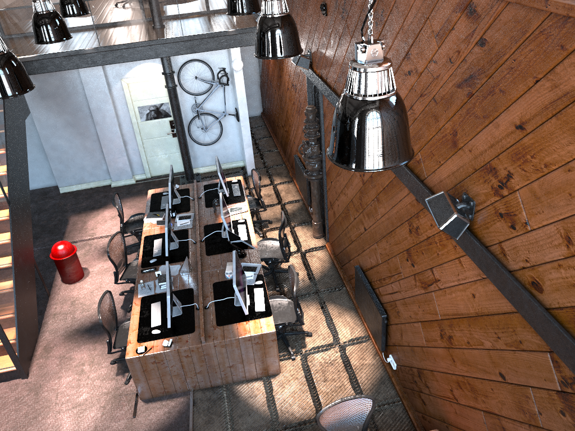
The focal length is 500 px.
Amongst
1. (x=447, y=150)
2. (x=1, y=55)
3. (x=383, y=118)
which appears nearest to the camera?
(x=383, y=118)

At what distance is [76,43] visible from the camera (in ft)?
26.8

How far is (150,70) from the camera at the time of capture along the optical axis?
10.1 m

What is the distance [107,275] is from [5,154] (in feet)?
7.92

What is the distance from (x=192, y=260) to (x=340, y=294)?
2.23 meters

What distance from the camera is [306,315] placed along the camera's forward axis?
7.08 m

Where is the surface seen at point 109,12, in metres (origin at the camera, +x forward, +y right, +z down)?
(8.02, -2.87, -3.28)

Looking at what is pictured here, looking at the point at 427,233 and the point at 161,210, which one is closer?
the point at 427,233

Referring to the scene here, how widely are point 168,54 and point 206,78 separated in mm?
1630

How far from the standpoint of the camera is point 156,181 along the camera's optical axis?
1102cm

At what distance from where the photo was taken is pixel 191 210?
8368mm

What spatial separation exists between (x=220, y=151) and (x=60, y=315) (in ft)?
16.5

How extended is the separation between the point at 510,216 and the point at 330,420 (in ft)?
8.72

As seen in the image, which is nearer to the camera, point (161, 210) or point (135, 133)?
point (161, 210)

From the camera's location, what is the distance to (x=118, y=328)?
6.50m

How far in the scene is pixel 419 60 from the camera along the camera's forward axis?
3880 millimetres

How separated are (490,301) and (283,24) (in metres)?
2.74

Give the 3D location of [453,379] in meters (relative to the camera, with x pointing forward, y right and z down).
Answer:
(4.34, 1.45, 1.43)

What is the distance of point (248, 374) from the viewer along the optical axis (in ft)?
20.2

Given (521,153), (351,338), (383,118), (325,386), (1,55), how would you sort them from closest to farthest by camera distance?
(383,118) < (521,153) < (1,55) < (325,386) < (351,338)

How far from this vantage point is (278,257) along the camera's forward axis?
24.6 ft

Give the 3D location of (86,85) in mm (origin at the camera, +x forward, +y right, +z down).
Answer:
(9810, -3955, -2561)
